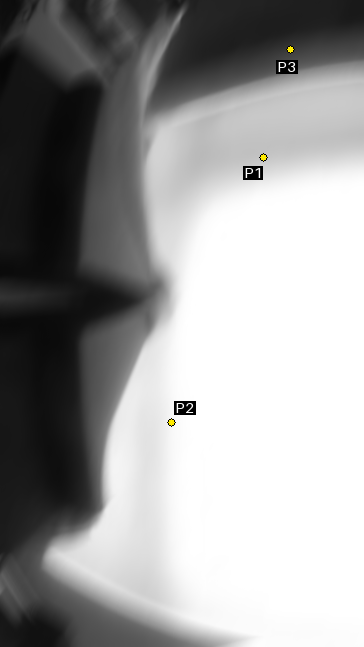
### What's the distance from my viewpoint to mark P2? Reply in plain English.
Looks like 74.5cm.

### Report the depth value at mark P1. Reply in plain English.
Maybe 87.8cm.

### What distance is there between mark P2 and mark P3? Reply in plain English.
Roughly 179.5cm in a straight line.

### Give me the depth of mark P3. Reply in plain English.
Approximately 109.4cm.

